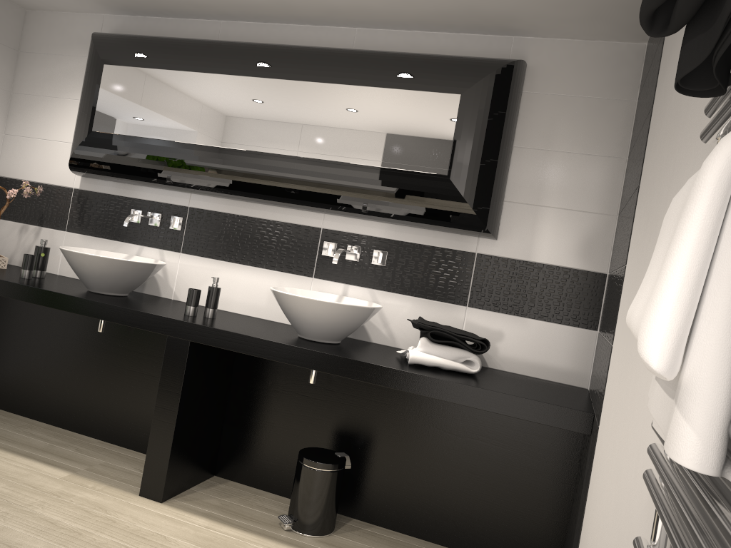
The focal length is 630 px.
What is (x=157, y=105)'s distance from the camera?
354 cm

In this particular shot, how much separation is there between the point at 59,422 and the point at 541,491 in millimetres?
2718

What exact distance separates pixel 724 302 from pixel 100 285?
3321mm

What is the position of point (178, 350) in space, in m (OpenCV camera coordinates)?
(-0.87, 0.45, 2.95)

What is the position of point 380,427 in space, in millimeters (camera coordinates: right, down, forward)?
(76, 857, 3119)

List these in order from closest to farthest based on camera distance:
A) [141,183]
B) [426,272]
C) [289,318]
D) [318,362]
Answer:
[318,362], [289,318], [426,272], [141,183]

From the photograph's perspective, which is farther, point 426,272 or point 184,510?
point 426,272

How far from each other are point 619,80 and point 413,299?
1.48m

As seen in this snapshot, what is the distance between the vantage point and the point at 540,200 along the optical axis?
314 centimetres

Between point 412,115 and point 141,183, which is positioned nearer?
point 412,115

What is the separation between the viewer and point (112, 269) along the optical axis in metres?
3.28

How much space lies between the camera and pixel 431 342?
2850 millimetres

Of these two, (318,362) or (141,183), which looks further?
(141,183)

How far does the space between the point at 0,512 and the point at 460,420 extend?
6.57 feet

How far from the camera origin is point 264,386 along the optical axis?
10.9 ft

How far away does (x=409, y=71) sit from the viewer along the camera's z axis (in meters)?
3.13

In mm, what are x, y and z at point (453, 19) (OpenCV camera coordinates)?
(440, -1166, 3156)

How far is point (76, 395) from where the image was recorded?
3.67 metres

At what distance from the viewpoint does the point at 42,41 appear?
416 centimetres

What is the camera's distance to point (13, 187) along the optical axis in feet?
13.6

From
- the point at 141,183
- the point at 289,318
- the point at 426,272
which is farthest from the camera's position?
the point at 141,183

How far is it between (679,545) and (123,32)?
13.7 feet

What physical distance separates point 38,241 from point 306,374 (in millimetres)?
2091
